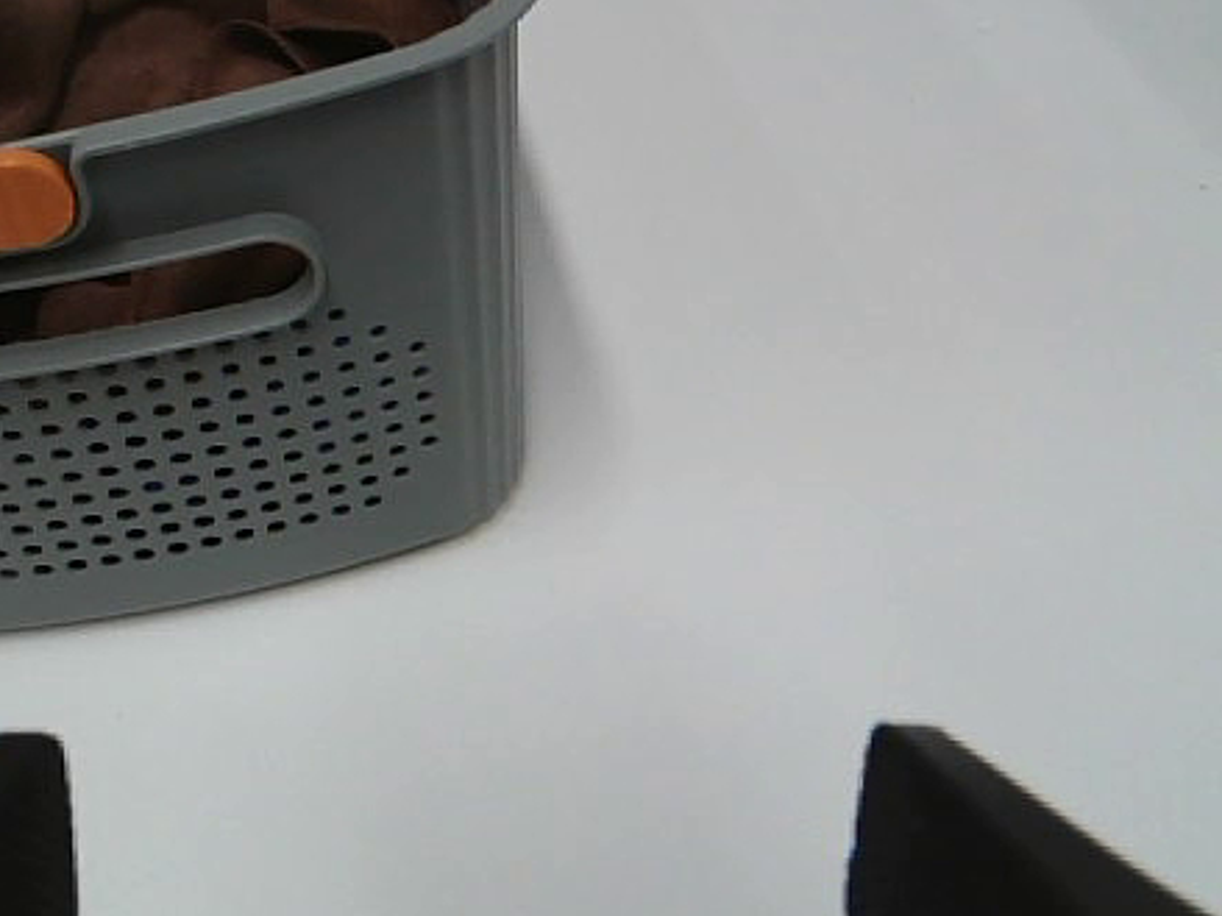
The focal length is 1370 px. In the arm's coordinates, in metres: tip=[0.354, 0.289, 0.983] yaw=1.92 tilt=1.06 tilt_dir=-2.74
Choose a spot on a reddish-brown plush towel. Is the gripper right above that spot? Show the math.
Reddish-brown plush towel: at (160, 23)
Where the gripper would land: below the picture
Gap right in the picture ≈ -0.119 m
Gap up in the picture ≈ 0.393 m
Picture right, in the arm's axes = (cos(yaw), sin(yaw)) = (cos(1.92), sin(1.92)) = (-0.342, 0.940)
Picture up, in the arm's axes = (-sin(yaw), cos(yaw)) = (-0.940, -0.342)
Move = gap right · picture right + gap up · picture up = -0.119 · (-0.342, 0.940) + 0.393 · (-0.940, -0.342) = (-0.329, -0.246) m
Goal = tip + move = (0.354, 0.289) + (-0.329, -0.246) = (0.025, 0.043) m
Distance to move = √((-0.329)² + (-0.246)²) = 0.411 m
Lined up (within 0.02 m)? 0.411 ≥ 0.02, so no
